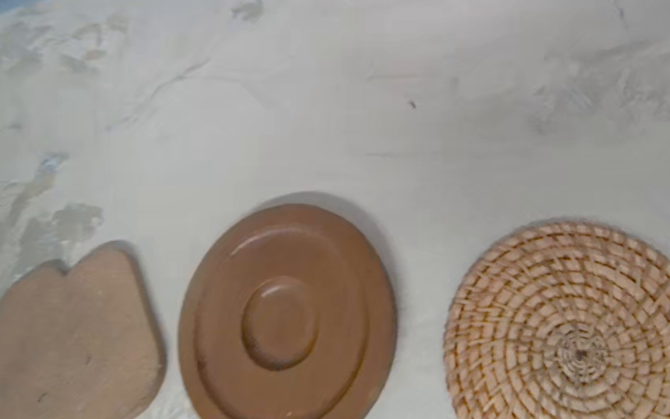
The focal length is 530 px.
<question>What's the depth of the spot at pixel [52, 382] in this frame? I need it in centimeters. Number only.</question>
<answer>29.1</answer>
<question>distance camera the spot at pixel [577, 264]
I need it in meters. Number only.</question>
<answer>0.232</answer>
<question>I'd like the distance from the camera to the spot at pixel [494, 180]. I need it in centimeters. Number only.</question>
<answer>25.8</answer>
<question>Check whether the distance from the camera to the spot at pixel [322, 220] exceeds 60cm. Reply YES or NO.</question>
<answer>NO.</answer>
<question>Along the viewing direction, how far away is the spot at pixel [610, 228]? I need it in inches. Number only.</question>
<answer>9.3</answer>
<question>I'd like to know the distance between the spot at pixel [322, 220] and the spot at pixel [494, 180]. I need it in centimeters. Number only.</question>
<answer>8.5</answer>
